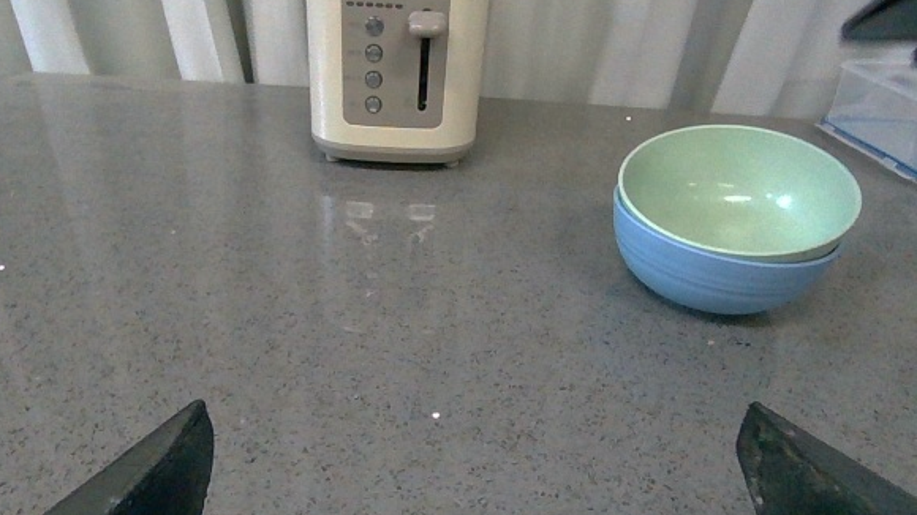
Measured from the fingertips, the green bowl at column 739, row 191 is 0.41 m away.
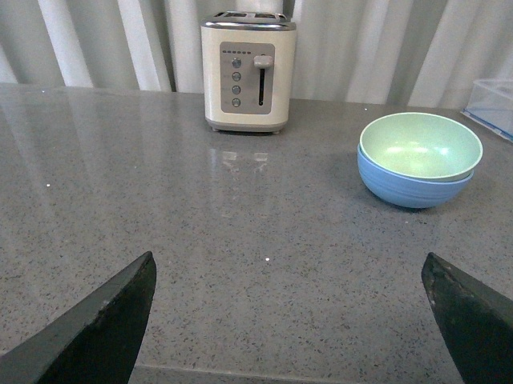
Measured from the fingertips, the green bowl at column 419, row 146 is 0.40 m away.
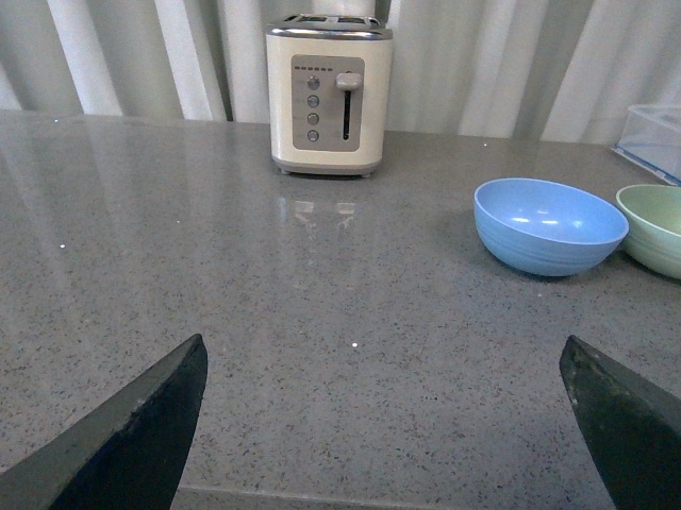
Measured from the fingertips, the blue bowl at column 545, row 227 is 0.40 m away.
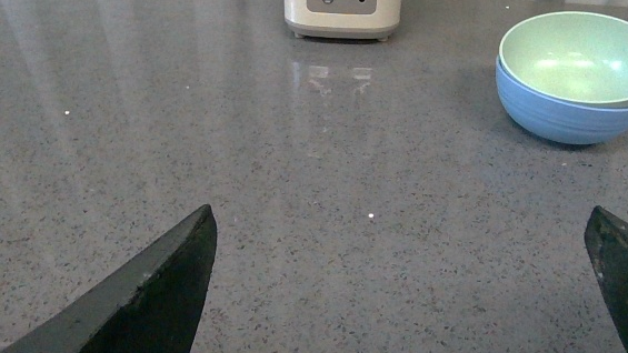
Measured from the fingertips, the green bowl at column 594, row 60 is 0.40 m away.
